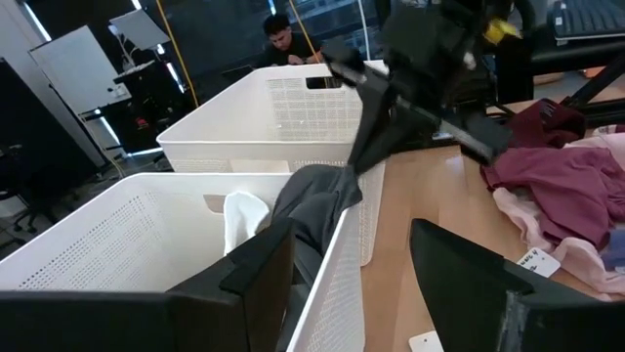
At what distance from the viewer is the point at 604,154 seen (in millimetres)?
445

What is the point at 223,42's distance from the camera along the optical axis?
3.438 m

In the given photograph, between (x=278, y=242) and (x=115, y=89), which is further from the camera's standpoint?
(x=115, y=89)

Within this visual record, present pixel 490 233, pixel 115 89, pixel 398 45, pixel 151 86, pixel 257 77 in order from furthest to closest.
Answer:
pixel 115 89 → pixel 151 86 → pixel 257 77 → pixel 490 233 → pixel 398 45

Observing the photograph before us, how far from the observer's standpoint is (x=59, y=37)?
3.480 m

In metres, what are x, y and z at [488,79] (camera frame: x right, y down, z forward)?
(0.347, -0.199, 0.628)

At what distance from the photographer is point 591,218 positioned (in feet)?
1.257

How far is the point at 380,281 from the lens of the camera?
443 mm

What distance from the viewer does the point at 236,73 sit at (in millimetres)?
2198

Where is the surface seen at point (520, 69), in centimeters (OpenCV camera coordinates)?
(56.6, -30.2, 86.4)

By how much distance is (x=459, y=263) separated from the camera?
2.89 inches

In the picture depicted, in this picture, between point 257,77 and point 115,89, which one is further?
point 115,89

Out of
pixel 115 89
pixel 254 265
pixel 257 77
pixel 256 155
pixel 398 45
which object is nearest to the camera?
pixel 254 265

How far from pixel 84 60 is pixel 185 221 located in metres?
3.997

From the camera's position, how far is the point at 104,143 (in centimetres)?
366.5

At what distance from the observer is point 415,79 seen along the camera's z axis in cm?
26.1

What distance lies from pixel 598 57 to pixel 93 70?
4158 mm

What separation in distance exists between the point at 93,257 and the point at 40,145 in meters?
4.036

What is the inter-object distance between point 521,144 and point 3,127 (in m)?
4.264

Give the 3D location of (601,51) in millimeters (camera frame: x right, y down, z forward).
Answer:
(683, -306, 749)

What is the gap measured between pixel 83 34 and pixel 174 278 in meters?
3.928

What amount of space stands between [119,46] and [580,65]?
156.92 inches

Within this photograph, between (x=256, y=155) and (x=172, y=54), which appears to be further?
(x=172, y=54)
